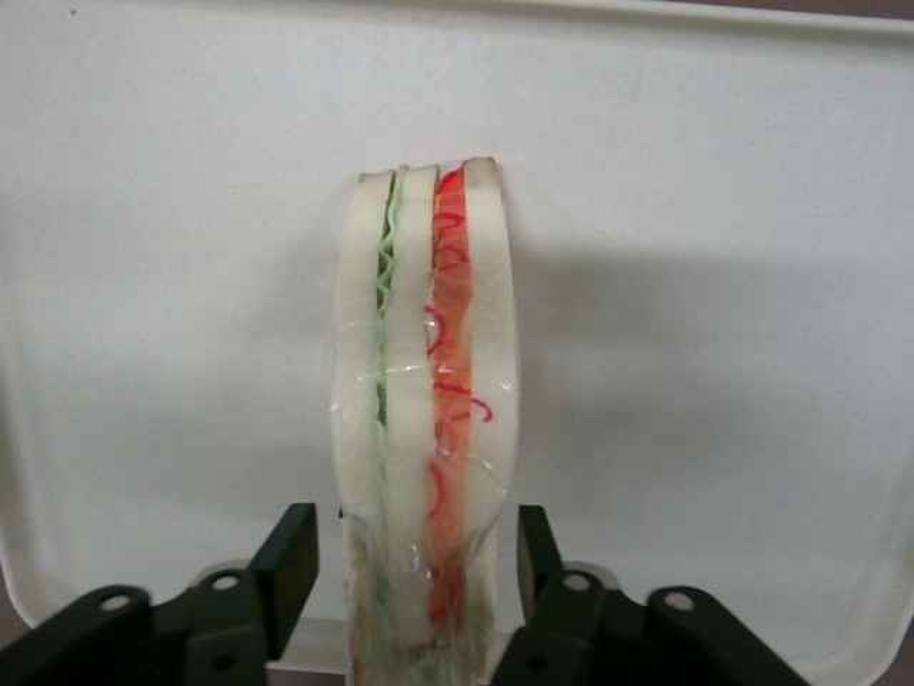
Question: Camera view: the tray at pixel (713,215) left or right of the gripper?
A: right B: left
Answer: A

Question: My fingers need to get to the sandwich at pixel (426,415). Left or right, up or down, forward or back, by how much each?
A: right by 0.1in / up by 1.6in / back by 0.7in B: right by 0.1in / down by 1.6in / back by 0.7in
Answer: A

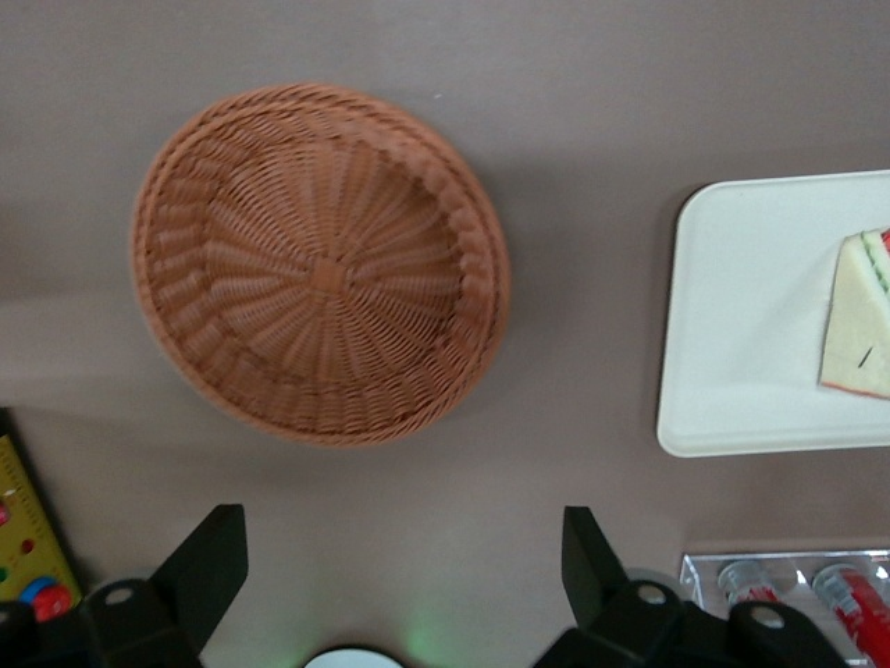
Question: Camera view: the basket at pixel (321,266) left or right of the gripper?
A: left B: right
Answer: A

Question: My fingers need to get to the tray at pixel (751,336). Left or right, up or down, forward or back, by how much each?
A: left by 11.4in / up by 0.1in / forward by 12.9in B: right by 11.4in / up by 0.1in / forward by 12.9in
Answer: B

